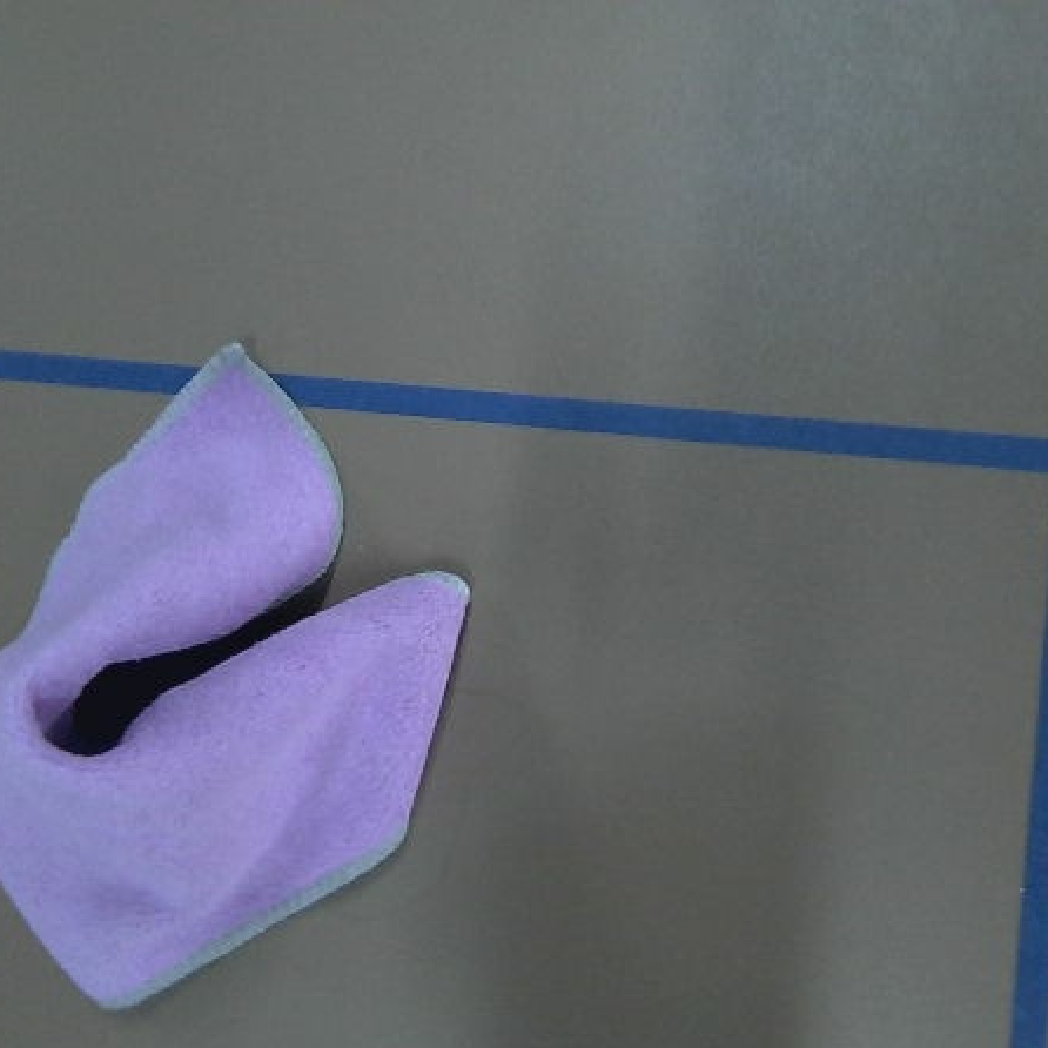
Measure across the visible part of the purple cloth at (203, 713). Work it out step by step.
Actual size ≈ 14.2 cm
Endpoints: (54, 556), (358, 876)
Size in pixels = sqrt((358 - 54)^2 + (876 - 556)^2) = 441 px
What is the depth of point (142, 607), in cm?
27.7
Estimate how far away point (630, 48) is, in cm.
34.6
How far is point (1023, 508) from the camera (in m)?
0.313
